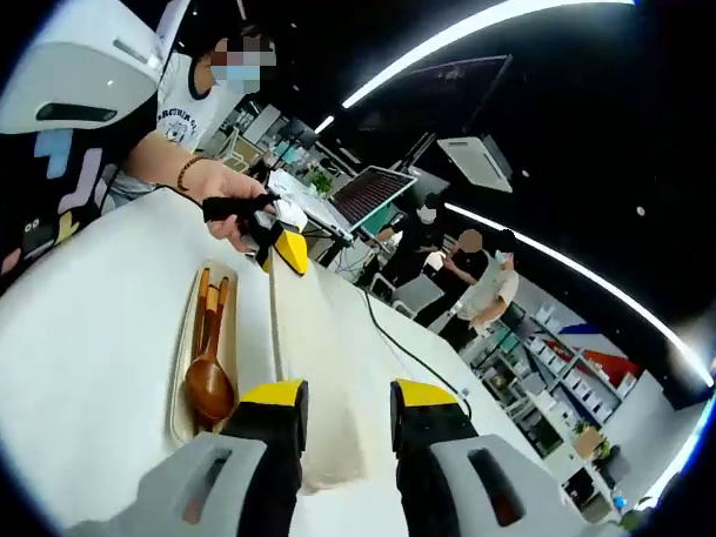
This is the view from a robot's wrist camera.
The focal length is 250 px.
| pixel [488, 335] depth (cm) | 382.3 |
| pixel [435, 356] depth value (cm) | 73.6 |
| depth separation pixel [200, 425] to pixel [382, 405] (cm) | 19.1 |
| measured depth of pixel [218, 252] (cm) | 35.7 |
